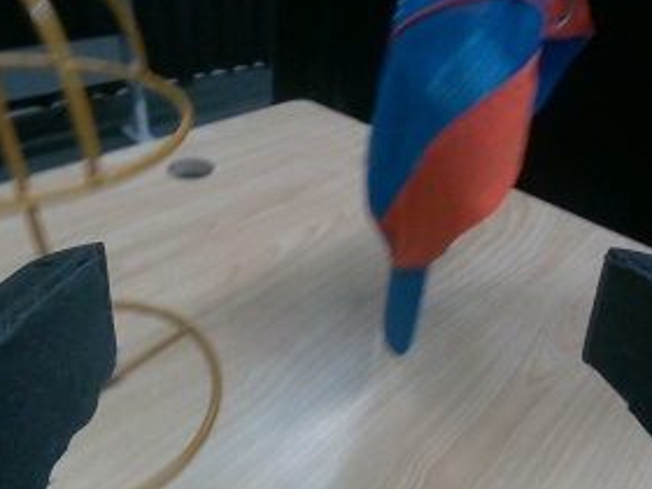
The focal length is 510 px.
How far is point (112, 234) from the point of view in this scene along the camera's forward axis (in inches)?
17.26

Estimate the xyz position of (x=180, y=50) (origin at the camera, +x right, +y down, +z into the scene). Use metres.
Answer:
(-0.676, -0.900, 2.315)

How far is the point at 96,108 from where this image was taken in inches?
82.69

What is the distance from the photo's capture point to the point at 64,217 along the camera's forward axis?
45.2cm

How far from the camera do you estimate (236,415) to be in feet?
0.986

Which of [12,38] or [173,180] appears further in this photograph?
[12,38]

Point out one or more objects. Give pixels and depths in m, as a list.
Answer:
- cap [462,133]: 0.186 m

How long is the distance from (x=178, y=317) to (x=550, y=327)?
0.278 metres

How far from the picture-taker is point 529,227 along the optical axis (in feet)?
1.656

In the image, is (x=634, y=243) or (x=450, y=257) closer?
(x=450, y=257)

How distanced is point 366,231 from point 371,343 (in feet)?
0.465

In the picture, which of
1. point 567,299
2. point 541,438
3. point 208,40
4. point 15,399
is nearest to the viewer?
point 15,399

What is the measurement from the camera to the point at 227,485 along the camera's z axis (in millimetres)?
265

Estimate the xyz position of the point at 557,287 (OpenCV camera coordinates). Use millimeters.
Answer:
(193, 36, 430)

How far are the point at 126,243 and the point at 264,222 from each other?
0.124 meters

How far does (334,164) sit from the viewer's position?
58.2cm

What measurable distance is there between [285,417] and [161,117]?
2011 millimetres

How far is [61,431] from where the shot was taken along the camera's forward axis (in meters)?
0.073
